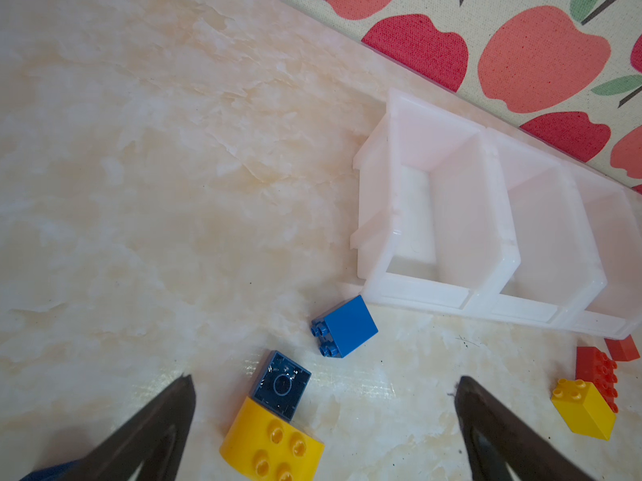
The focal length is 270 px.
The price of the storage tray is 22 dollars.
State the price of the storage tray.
22 dollars
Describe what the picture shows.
A gripper hovers over a pale marbled surface with blue, yellow and red toy bricks scattered near an empty white three-compartment tray.
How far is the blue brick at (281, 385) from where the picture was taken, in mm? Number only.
196
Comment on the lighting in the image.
bright, with soft shadows
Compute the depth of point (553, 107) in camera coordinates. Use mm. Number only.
466
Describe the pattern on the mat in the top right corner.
red and pink apples
